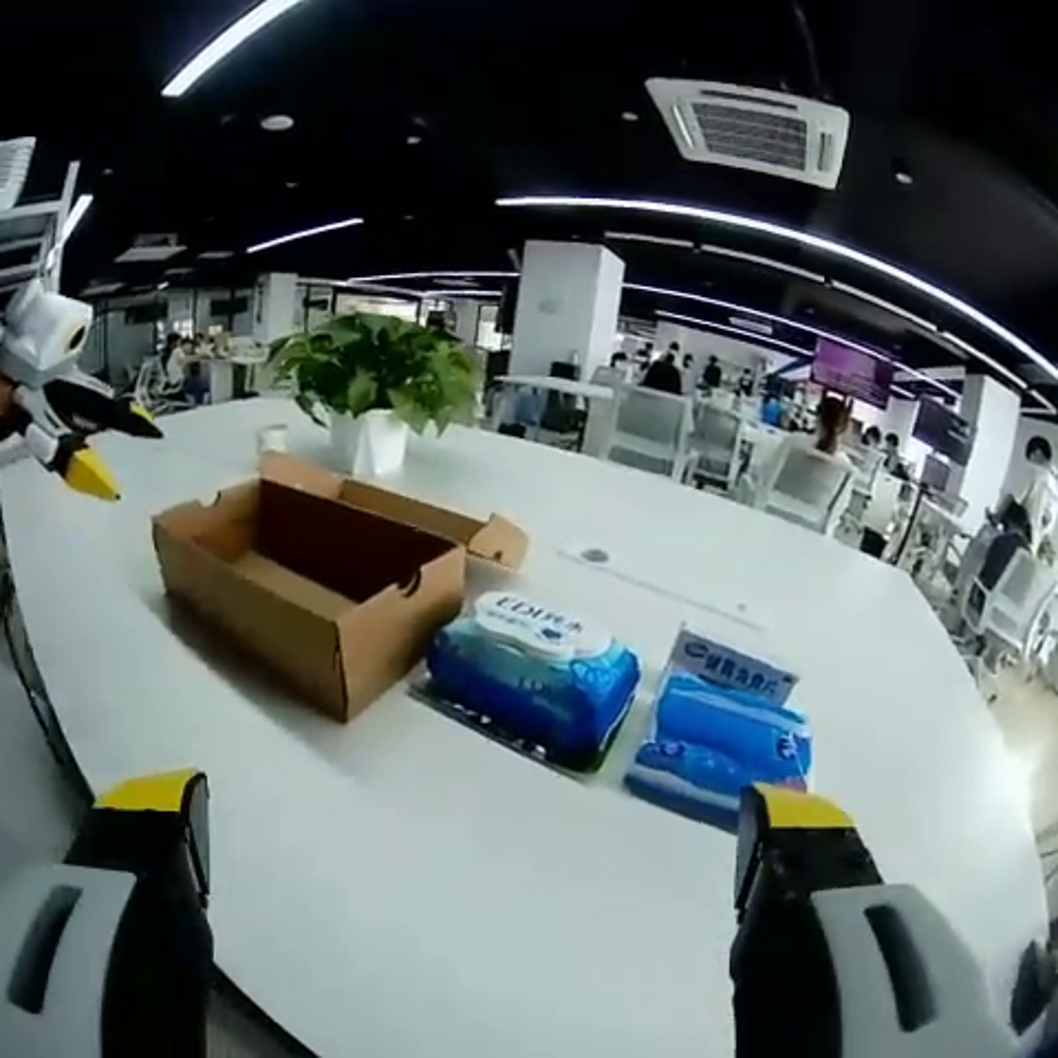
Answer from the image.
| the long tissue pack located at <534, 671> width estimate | 10 cm |
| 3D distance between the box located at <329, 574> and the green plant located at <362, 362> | 41 cm |
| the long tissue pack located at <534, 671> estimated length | 15 cm |
